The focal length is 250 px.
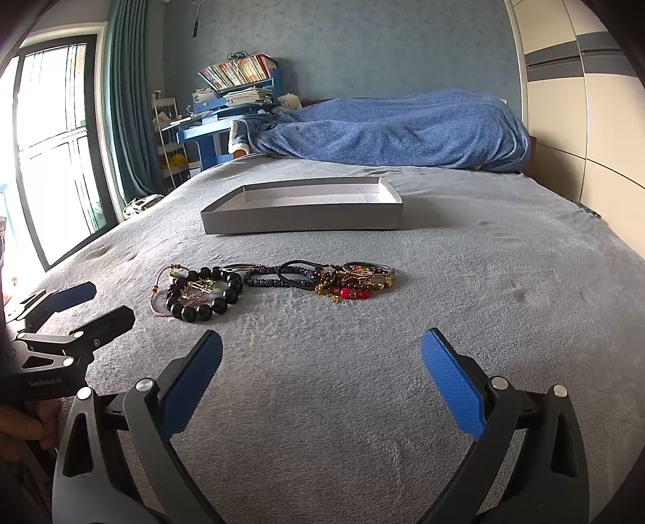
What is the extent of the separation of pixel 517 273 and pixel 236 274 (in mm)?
304

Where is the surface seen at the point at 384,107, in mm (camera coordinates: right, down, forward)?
(320, -775, 1013)

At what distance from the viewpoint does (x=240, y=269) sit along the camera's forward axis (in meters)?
0.238

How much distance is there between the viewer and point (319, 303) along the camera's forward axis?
20.5 cm

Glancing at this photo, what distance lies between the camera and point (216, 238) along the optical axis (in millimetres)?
347

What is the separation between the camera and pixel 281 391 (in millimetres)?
132

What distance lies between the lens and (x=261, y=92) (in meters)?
1.176

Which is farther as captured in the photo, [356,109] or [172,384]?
[356,109]

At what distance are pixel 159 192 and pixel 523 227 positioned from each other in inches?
94.43

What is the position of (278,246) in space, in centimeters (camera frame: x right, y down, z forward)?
(-5.1, -2.3, 30.2)

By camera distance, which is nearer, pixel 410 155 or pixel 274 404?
pixel 274 404

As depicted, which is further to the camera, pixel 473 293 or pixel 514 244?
pixel 514 244

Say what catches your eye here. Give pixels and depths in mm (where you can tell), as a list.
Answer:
- dark wooden bead bracelet (201, 310)
- rumpled blue blanket (403, 129): 893 mm
- shallow grey box (302, 222): 327 mm
- curtained window (52, 141)
- dark braided band (265, 282)

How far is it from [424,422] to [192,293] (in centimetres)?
22.6

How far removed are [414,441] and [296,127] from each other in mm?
1198

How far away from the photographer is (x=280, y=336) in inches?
6.83

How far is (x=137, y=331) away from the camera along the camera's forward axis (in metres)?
0.177

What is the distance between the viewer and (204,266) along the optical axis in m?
0.276
